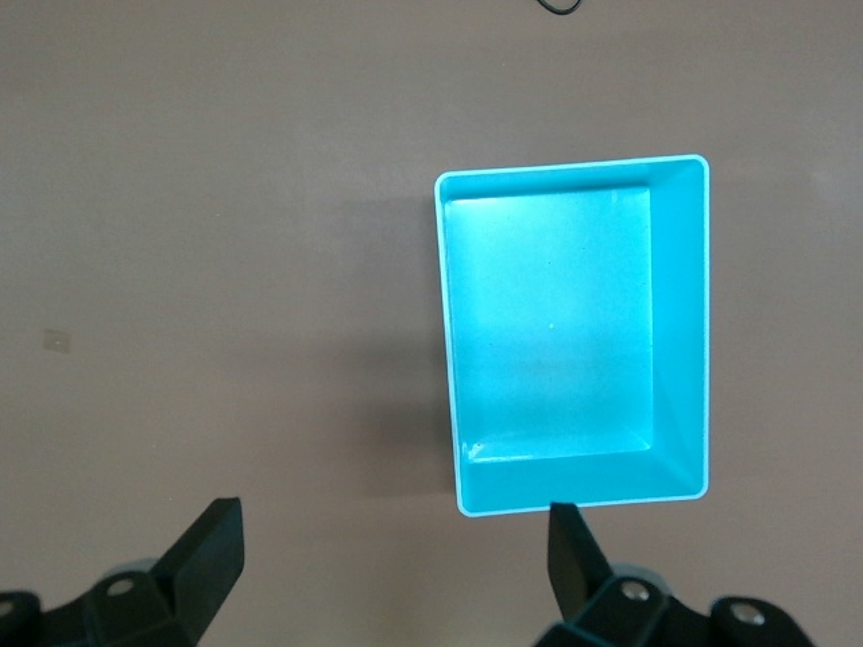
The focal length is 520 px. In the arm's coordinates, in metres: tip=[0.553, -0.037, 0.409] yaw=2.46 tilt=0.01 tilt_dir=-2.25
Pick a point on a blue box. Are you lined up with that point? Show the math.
Blue box: pixel (576, 263)
Going straight down, the gripper lands at: (421, 338)
Error right in the picture ≈ 0.169 m
Error up in the picture ≈ 0.079 m
Picture right, in the arm's axes = (cos(yaw), sin(yaw)) = (cos(2.46), sin(2.46)) = (-0.777, 0.630)
Picture up, in the arm's axes = (-sin(yaw), cos(yaw)) = (-0.630, -0.777)
Move = error right · picture right + error up · picture up = 0.169 · (-0.777, 0.630) + 0.079 · (-0.630, -0.777) = (-0.181, 0.045) m
Target = tip + move = (0.553, -0.037) + (-0.181, 0.045) = (0.372, 0.008) m
Length of the move = √((-0.181)² + 0.045²) = 0.187 m
Lined up (within 0.02 m)? 0.187 ≥ 0.02, so no
